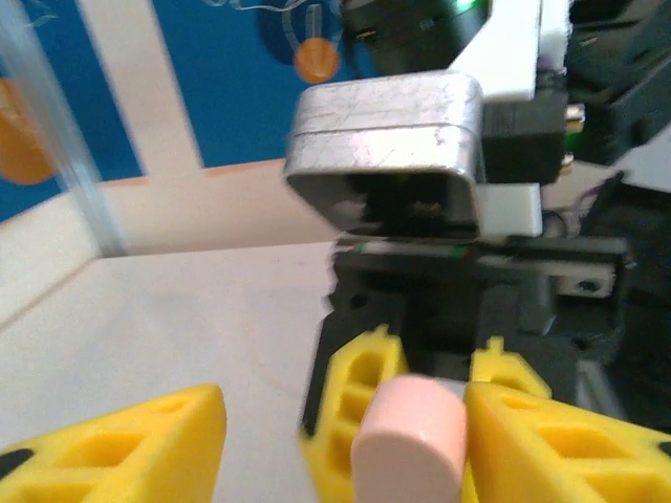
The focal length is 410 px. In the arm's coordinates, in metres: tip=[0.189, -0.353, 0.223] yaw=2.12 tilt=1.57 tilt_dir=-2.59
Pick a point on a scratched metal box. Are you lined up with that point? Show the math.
Scratched metal box: pixel (383, 156)
Going straight down, the gripper lands: below the picture
Gap right in the picture ≈ 0.018 m
Gap up in the picture ≈ 0.012 m
Picture right, in the arm's axes = (cos(yaw), sin(yaw)) = (cos(2.12), sin(2.12)) = (-0.522, 0.853)
Picture up, in the arm's axes = (-sin(yaw), cos(yaw)) = (-0.853, -0.522)
Move = gap right × picture right + gap up × picture up = 0.018 × (-0.522, 0.853) + 0.012 × (-0.853, -0.522) = (-0.020, 0.009) m
New position = tip + move = (0.189, -0.353) + (-0.020, 0.009) = (0.169, -0.344) m
Distance to move = √((-0.020)² + 0.009²) = 0.022 m
Lined up (within 0.02 m)? 0.022 ≥ 0.02, so no
